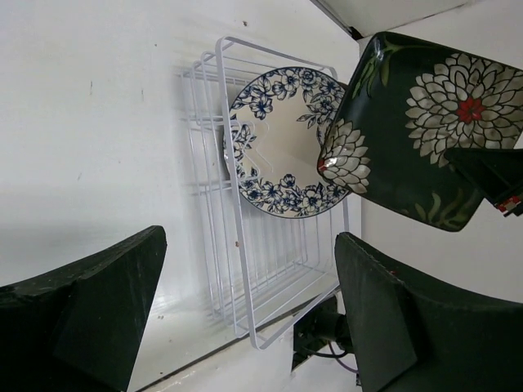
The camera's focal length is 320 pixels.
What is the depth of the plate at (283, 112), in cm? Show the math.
Actual size ≈ 21.4 cm
Edges: (285, 68), (291, 217)
Apparent size = √((291 − 285)² + (217 − 68)²) = 149 px
Depth = focal length × actual size ÷ apparent size = 320 × 21.4 ÷ 149 = 46.0 cm
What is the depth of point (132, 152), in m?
0.399
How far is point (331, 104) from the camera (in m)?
0.441
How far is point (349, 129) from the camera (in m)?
0.394
